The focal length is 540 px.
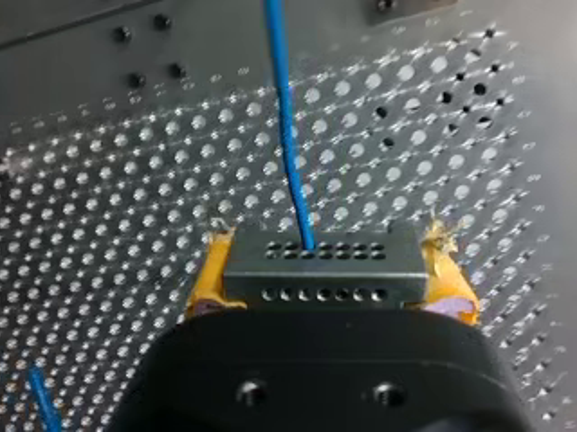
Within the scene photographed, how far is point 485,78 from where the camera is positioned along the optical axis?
31.6 centimetres

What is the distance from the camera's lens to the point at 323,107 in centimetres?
34.6

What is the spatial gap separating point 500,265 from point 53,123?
32.4 cm

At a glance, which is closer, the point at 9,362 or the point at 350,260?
the point at 350,260

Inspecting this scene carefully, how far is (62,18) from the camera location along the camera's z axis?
37.2 cm

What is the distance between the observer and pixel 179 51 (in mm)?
358

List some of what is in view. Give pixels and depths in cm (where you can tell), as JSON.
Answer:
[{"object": "blue cable", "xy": [287, 117]}, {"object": "perforated table", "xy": [78, 224], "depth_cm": 41.7}, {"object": "grey connector block", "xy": [321, 265], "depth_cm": 11.6}]

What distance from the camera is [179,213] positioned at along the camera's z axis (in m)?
0.39

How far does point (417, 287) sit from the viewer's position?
0.11 m

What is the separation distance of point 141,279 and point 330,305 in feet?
1.07

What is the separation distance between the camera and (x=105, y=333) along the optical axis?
1.447 ft

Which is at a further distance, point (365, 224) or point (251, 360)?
point (365, 224)

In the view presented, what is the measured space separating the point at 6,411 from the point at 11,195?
206 mm

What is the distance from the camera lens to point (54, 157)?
0.41 metres

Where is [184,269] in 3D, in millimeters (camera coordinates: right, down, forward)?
(-77, 40, 406)

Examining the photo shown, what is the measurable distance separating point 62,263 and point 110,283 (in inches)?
1.65

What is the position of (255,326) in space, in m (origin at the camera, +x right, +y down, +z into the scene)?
(-0.005, 0.018, 0.086)
